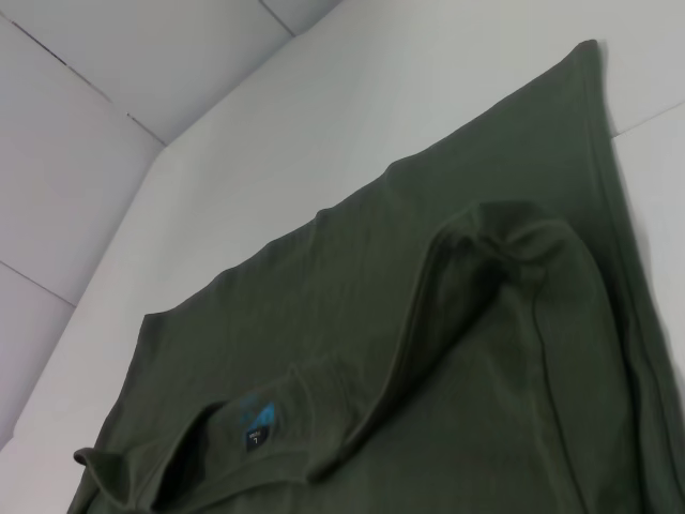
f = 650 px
From this vantage point, how far off is the label @ (258, 421)? [m] Digits only. Answer: 0.428
How much more depth does point (549, 34) have than the matching hump @ (503, 246)? [m] Digits only. Answer: 0.158
The matching hump @ (503, 246) to the label @ (258, 421), how far? [m] Digits only. Answer: 0.208
distance camera point (461, 271)
[m] Digits only. Answer: 0.334
which one is more distant point (419, 39) or point (245, 48) Answer: point (245, 48)
Range to point (486, 45)? [m] Digits only. Answer: 0.537
What distance is point (436, 387) from the camera at? [m] Digits only. Answer: 0.337
Depth reading at point (72, 480)? [m] Digits only. Answer: 0.631
